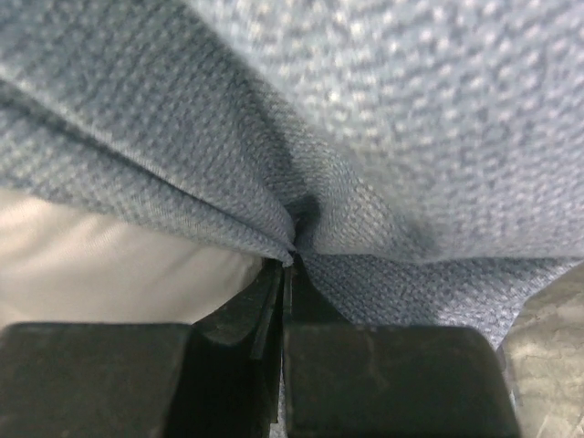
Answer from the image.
Q: Guess how far the spot at pixel (181, 159) is from the lens. (in millimetres) Leave out the unit.
A: 82
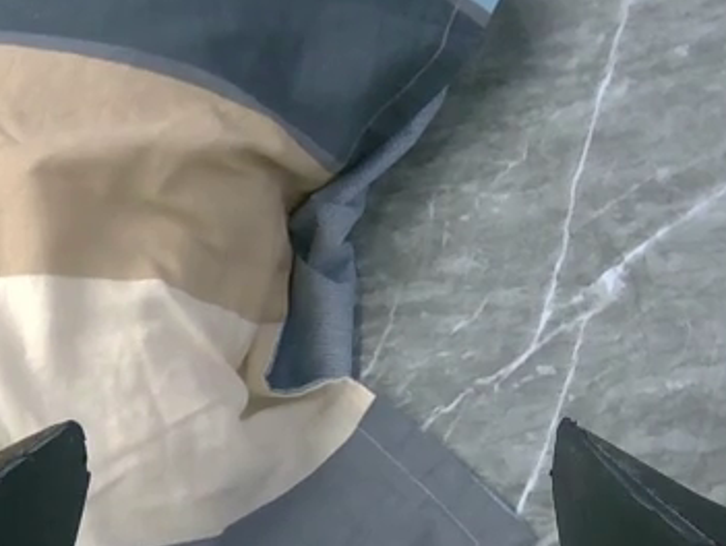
Q: Guess how far the spot at pixel (675, 433) is from the lens. (in millimetres) Leave out the unit.
A: 359
